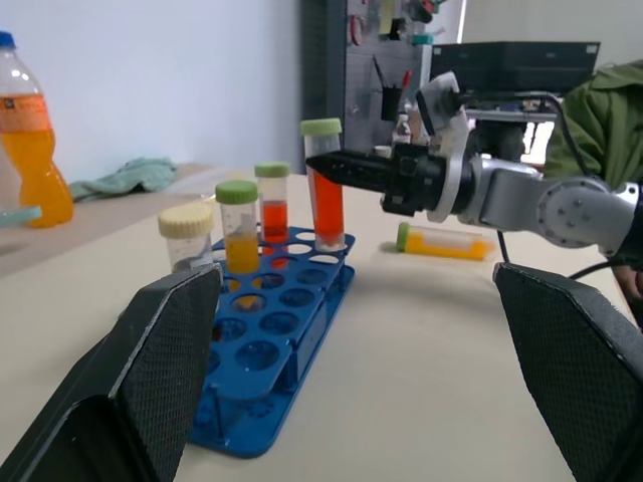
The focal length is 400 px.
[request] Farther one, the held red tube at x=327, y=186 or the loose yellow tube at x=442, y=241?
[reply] The loose yellow tube.
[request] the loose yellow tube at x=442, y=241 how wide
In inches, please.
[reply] 1.3 inches.
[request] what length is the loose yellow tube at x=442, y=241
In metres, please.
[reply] 0.113 metres.
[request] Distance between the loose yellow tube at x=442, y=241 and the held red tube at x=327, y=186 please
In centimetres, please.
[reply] 18.6 centimetres.
